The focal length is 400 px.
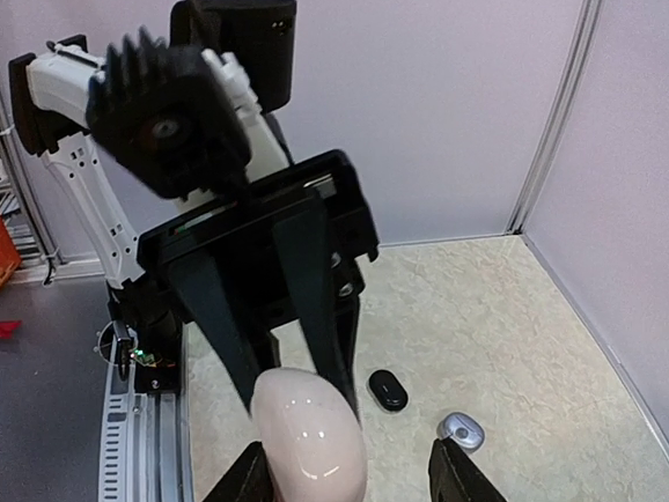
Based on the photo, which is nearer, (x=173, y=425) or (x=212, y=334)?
(x=212, y=334)

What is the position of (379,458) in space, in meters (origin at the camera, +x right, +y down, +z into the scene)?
(0.056, 0.265, 0.455)

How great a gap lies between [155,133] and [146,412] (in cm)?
49.7

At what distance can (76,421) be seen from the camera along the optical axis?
439 millimetres

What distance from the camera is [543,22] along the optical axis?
56.7cm

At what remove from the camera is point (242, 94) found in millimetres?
125

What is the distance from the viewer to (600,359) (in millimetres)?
581

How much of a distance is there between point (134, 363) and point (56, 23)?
517 mm

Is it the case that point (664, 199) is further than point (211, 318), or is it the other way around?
point (664, 199)

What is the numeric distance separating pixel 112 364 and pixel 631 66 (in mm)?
985

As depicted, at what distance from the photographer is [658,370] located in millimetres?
499

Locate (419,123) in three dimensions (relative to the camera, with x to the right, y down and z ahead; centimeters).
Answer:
(14.9, -22.6, 66.2)

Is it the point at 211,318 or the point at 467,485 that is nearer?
the point at 467,485

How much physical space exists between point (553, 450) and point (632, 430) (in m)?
0.17

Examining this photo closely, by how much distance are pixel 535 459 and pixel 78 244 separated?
86.0 centimetres

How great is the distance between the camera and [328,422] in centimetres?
8.9

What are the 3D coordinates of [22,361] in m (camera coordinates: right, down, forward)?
(-0.513, 0.178, 0.490)

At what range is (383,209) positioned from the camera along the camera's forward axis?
2.537 ft

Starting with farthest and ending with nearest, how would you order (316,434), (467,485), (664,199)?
(664,199) → (316,434) → (467,485)

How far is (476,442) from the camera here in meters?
0.45

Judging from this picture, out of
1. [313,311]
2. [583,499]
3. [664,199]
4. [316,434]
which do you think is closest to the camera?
[316,434]

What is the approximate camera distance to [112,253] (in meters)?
0.43

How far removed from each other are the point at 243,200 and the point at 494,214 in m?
0.81
